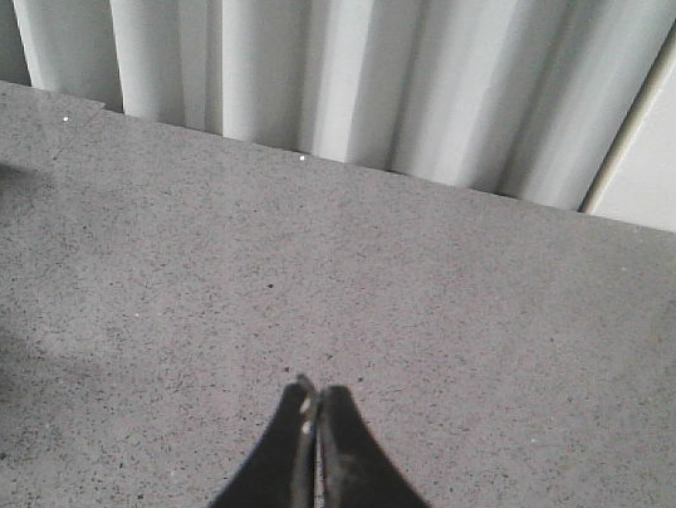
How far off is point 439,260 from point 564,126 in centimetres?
20.0

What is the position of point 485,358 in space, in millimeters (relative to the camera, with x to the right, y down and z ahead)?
(125, 89, 527)

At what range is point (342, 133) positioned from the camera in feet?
2.300

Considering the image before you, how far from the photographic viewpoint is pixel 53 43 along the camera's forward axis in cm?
70.4

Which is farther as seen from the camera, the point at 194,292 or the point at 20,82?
the point at 20,82

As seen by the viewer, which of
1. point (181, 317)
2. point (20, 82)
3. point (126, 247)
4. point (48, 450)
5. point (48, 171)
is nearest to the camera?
point (48, 450)

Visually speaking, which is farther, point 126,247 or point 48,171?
point 48,171

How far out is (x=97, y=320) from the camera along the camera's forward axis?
50.4cm

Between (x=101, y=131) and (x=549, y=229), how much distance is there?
0.506m

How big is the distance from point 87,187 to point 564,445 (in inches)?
19.62

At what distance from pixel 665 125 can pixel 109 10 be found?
59.7 centimetres

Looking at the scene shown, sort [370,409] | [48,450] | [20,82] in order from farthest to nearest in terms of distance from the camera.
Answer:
[20,82] > [370,409] > [48,450]

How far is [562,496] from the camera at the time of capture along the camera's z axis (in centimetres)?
44.4

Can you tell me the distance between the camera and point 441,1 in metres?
0.610

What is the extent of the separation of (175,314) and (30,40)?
40.6cm

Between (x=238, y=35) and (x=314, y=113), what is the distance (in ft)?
0.404

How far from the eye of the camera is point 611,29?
578 mm

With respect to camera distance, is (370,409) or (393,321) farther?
(393,321)

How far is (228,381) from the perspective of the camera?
478 millimetres

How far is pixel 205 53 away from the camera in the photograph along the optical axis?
0.696 meters

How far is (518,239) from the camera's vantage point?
2.117 ft

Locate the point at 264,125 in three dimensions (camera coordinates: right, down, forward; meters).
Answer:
(-0.087, -0.152, 0.723)

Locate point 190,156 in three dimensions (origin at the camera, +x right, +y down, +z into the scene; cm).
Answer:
(-16.4, -10.8, 68.1)
